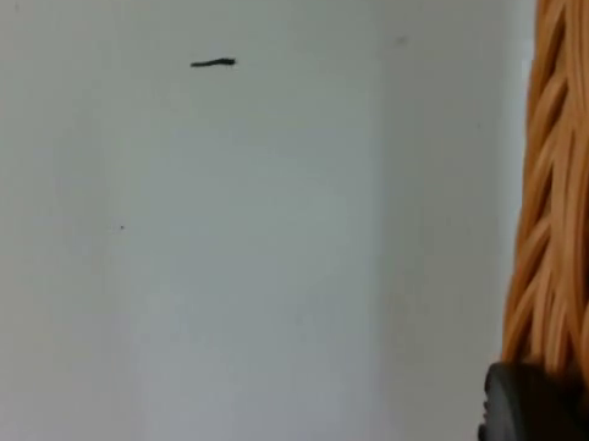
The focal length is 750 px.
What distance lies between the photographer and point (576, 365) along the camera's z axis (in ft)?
0.40

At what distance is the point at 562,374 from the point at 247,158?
0.14 m

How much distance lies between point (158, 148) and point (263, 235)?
47mm

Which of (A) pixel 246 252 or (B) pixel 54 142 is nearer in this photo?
(B) pixel 54 142

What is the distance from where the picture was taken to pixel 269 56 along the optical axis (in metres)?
0.23

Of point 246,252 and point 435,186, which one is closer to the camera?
point 246,252

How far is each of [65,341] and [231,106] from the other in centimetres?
8.8

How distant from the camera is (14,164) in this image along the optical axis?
0.21 meters

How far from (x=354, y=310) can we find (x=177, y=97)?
0.10 m

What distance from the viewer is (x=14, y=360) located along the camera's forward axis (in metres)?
0.22

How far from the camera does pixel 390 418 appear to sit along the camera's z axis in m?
0.29

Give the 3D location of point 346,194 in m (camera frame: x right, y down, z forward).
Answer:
(0.018, -0.009, 0.258)

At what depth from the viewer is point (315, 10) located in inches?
9.29

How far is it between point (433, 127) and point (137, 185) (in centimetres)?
10.8

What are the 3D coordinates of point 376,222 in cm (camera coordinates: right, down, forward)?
(2.9, 0.1, 26.7)

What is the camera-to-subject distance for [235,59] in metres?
0.23

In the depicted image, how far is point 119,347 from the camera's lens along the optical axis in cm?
23.6

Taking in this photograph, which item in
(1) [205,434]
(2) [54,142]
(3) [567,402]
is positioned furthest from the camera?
(1) [205,434]

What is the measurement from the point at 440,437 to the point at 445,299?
5.9 cm

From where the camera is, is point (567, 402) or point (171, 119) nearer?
point (567, 402)

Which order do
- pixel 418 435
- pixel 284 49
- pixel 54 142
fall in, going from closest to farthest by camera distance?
pixel 54 142 < pixel 284 49 < pixel 418 435

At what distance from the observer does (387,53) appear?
25.2 cm

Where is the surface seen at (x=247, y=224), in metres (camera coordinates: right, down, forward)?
(-0.015, 0.001, 0.245)
